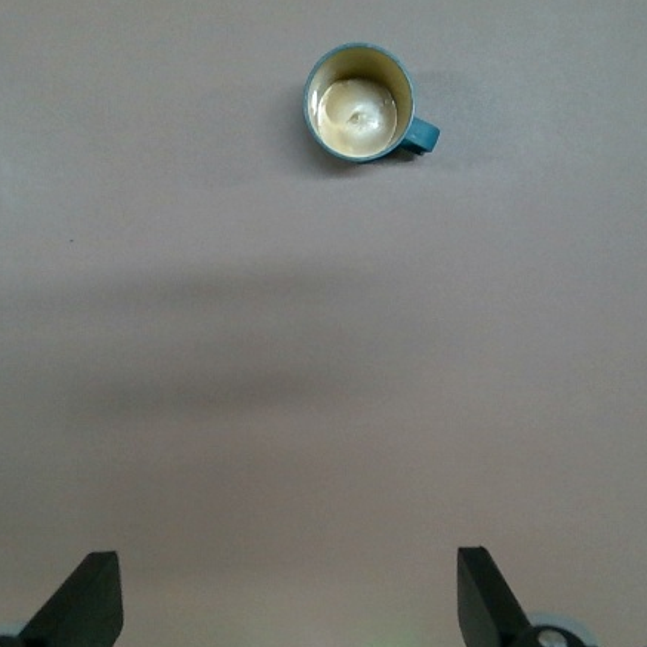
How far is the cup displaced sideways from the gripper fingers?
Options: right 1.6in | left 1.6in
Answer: right 1.6in
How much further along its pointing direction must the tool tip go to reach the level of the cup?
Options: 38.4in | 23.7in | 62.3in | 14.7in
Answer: 14.7in
